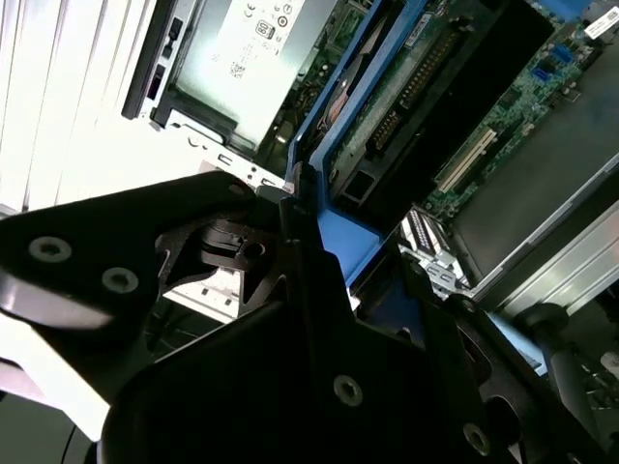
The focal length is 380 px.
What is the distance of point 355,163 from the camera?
0.133 meters

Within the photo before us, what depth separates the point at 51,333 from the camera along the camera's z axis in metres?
0.064

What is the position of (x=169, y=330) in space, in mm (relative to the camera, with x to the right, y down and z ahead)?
(-642, 464, 1767)

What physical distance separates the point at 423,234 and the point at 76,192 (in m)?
0.459

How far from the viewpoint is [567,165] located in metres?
0.332

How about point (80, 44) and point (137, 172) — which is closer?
point (80, 44)

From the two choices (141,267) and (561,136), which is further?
(561,136)

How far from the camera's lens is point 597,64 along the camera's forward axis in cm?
37.8

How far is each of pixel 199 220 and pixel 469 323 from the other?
85mm

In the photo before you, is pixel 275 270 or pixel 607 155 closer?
pixel 275 270

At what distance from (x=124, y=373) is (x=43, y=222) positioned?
0.104 ft

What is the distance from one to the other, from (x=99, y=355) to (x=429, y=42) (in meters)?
0.121

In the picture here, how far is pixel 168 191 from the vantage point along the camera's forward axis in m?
0.094

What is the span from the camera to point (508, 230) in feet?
1.172

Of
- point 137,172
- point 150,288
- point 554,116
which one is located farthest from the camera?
point 137,172

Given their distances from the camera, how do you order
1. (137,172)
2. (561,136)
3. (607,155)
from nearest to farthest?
(607,155) → (561,136) → (137,172)

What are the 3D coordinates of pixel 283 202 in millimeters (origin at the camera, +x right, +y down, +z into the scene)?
(-8, -9, 119)

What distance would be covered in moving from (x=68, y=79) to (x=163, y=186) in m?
0.457

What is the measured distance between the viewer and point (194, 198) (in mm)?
96

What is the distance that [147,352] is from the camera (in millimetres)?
70

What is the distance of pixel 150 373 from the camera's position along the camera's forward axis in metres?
0.061

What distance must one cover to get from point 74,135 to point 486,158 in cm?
50.3

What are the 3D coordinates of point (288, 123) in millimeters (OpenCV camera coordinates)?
(-21, -116, 415)
